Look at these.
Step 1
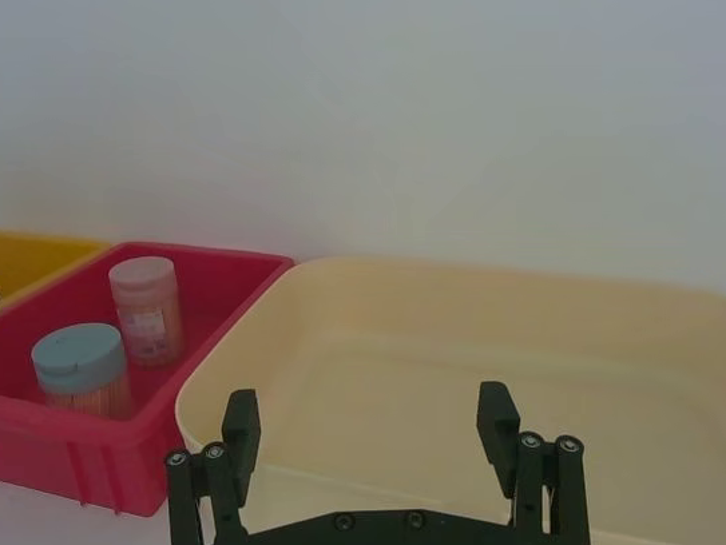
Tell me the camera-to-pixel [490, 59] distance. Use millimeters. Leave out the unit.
377
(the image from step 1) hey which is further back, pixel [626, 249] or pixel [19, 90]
pixel [19, 90]
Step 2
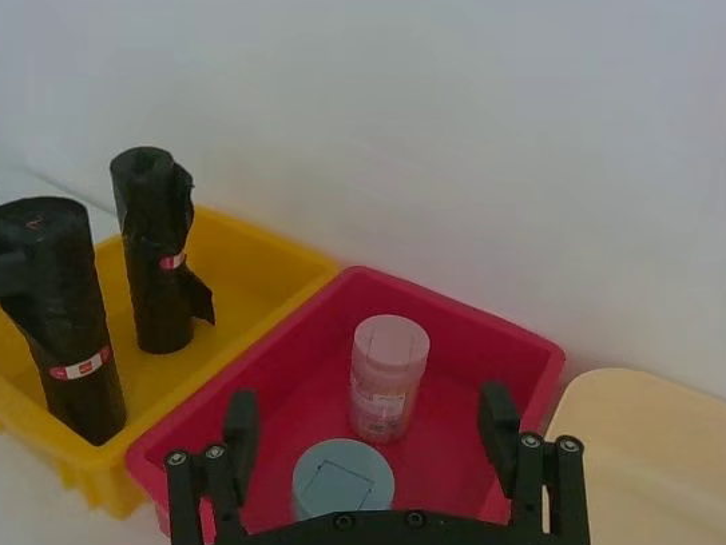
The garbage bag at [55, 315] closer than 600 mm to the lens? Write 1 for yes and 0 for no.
1
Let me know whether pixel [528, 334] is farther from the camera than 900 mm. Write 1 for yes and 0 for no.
0
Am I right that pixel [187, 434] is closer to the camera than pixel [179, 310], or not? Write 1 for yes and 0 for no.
1
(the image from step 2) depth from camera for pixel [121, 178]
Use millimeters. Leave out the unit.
338
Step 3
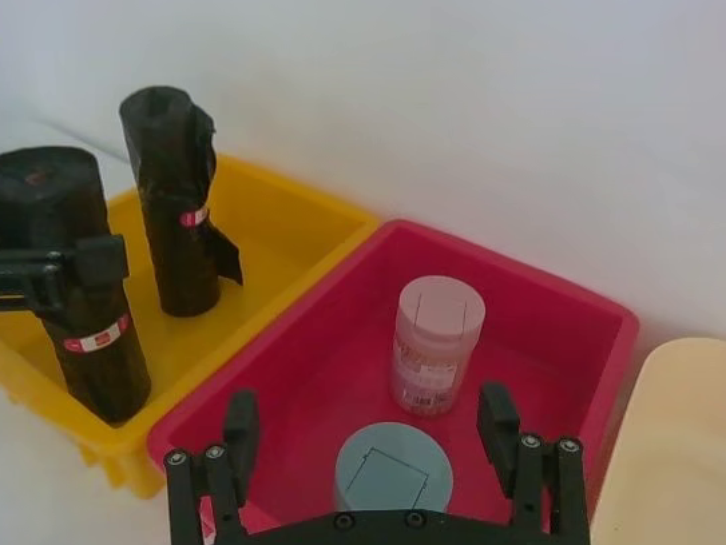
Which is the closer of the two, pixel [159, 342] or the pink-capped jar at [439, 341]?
pink-capped jar at [439, 341]
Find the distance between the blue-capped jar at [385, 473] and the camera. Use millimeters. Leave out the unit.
217
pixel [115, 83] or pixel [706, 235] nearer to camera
pixel [706, 235]
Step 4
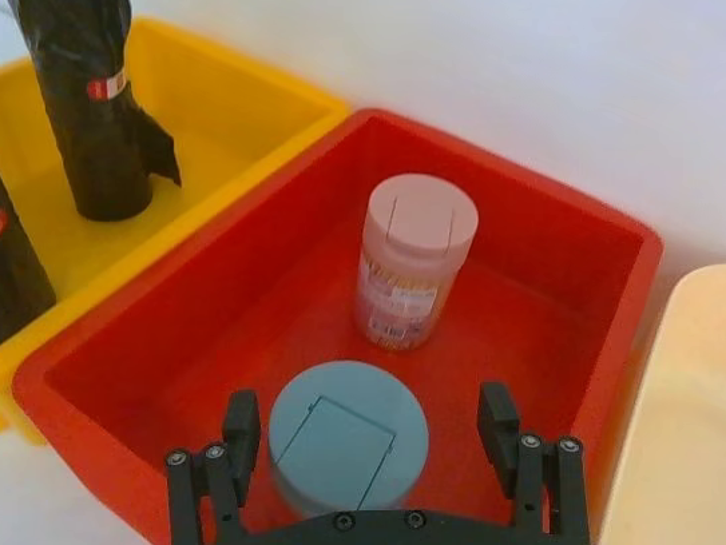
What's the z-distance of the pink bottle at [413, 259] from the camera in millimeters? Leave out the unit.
225
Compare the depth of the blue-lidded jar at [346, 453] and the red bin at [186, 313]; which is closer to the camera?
blue-lidded jar
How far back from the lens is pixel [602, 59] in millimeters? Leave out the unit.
251
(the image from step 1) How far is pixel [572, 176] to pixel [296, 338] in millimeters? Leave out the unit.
250
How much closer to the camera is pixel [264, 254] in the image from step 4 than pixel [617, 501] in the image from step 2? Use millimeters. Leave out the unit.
83
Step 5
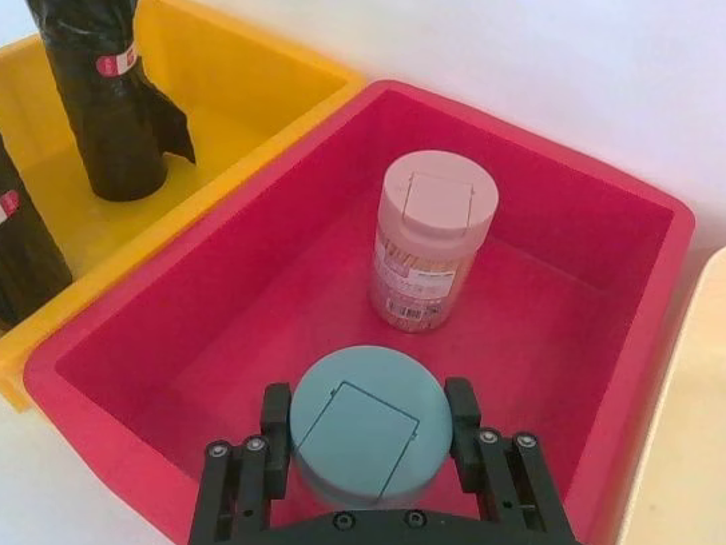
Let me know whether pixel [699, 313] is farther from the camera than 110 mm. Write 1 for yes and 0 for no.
1
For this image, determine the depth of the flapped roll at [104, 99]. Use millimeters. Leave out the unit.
263
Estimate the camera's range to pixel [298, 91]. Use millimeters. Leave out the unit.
335
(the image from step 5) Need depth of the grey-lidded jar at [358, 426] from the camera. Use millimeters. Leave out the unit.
152
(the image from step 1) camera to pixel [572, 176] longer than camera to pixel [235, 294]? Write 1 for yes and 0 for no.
0
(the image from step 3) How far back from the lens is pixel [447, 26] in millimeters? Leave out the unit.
318
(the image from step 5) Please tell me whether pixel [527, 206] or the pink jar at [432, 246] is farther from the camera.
pixel [527, 206]
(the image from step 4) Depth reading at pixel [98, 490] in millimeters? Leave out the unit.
153
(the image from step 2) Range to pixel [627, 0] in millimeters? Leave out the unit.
283
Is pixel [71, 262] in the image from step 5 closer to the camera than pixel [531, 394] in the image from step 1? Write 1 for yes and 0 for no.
1
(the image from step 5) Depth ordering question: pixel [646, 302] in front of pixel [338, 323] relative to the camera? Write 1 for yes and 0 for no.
1
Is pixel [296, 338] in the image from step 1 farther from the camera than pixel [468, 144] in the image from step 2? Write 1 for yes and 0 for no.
1
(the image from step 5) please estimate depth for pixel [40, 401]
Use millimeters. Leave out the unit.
162
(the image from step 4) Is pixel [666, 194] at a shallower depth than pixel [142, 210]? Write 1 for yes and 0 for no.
1
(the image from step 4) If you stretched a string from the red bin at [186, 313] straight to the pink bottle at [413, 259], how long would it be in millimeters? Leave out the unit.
104
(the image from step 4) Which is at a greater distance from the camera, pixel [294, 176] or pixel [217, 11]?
pixel [217, 11]
